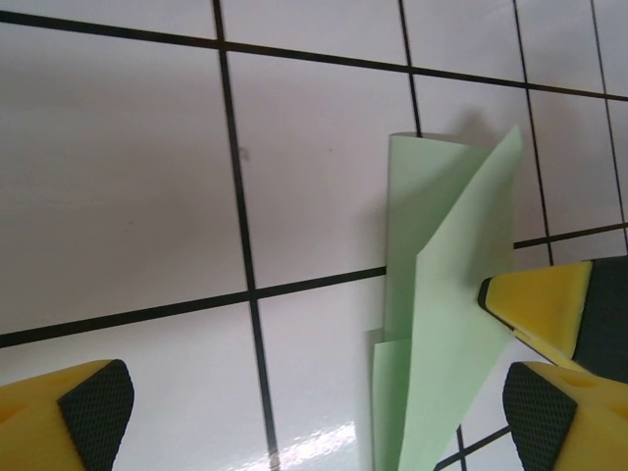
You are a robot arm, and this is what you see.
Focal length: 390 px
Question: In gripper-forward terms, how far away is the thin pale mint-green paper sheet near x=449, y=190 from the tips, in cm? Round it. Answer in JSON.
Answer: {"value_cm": 13}

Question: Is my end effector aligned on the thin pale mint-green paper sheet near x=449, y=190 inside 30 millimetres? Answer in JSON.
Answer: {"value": false}

